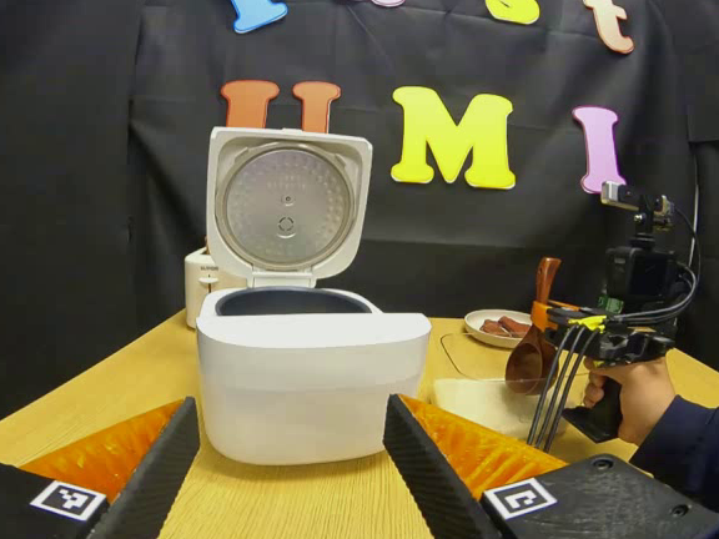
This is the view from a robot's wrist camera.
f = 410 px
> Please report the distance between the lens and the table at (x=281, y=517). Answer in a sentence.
The range from the camera to the table at (x=281, y=517) is 28.1 cm.
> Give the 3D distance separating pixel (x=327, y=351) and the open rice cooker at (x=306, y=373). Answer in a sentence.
A string stretched from pixel (x=327, y=351) to the open rice cooker at (x=306, y=373) would measure 2.8 cm.
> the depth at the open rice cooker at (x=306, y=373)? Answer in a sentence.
In this image, the depth of the open rice cooker at (x=306, y=373) is roughly 31.7 cm.
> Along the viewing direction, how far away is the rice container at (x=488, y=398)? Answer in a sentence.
The camera's distance to the rice container at (x=488, y=398) comes out to 44.8 cm.
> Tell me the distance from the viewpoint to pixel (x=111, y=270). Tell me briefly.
Looking through the camera, pixel (x=111, y=270) is about 86.1 cm away.
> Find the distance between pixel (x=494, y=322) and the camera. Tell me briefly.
The camera's distance to pixel (x=494, y=322) comes out to 85.9 cm.
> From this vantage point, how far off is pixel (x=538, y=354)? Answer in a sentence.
In this image, the depth of pixel (x=538, y=354) is roughly 45.8 cm.
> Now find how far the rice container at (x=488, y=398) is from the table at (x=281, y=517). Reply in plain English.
Straight-line distance, the table at (x=281, y=517) to the rice container at (x=488, y=398): 28.4 cm.
